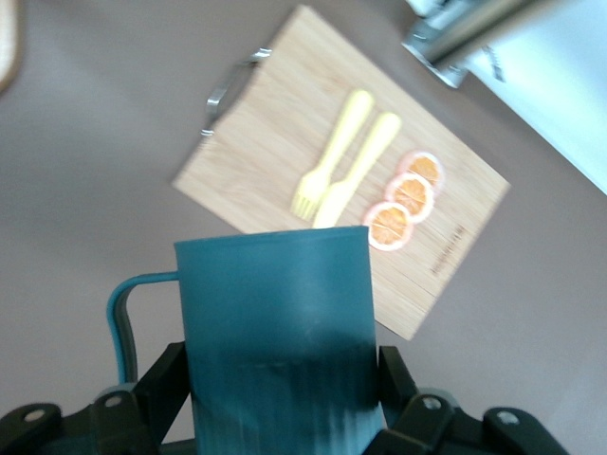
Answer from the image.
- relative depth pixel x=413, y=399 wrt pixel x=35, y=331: -26 centimetres
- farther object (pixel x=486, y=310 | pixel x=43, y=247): pixel x=486, y=310
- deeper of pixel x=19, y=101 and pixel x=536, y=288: pixel x=536, y=288
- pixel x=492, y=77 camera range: 47 centimetres
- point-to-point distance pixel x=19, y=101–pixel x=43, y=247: 14 centimetres
